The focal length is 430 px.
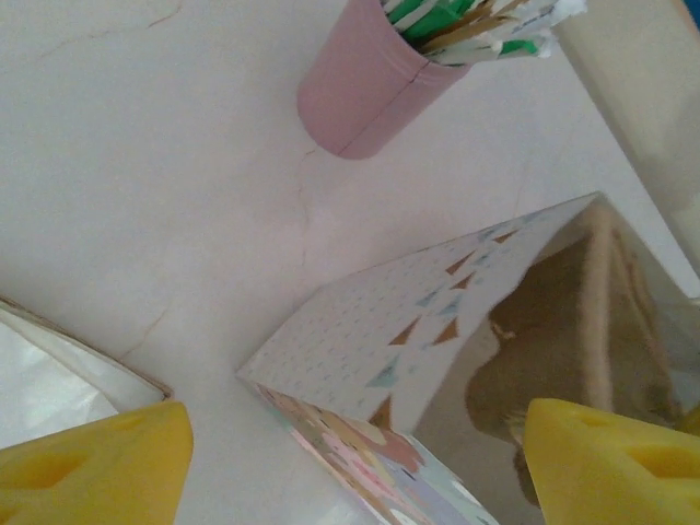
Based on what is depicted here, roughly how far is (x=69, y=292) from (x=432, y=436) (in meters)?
0.299

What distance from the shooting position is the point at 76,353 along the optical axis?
0.282 meters

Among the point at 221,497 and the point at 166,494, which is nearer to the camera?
the point at 166,494

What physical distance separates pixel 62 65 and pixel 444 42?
0.291 meters

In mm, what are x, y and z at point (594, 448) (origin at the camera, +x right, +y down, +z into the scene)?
(39, 30, 68)

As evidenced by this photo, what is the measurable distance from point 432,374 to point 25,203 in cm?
32.3

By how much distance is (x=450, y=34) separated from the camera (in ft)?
0.865

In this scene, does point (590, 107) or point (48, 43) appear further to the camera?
point (590, 107)

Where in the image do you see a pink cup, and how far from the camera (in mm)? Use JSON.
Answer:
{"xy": [366, 89], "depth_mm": 326}

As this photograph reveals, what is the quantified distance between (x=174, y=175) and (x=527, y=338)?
31.2 cm

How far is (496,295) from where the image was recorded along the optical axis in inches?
5.43

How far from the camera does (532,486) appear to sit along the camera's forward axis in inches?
4.60

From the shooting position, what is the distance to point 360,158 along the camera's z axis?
1.398 feet

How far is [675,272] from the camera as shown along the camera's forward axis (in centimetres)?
63.1

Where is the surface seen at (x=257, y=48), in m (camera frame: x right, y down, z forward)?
(-0.088, -0.203, 0.406)

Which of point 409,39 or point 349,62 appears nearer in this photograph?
point 409,39

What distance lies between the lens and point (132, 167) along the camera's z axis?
340 mm

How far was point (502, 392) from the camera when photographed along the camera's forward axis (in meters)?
0.122
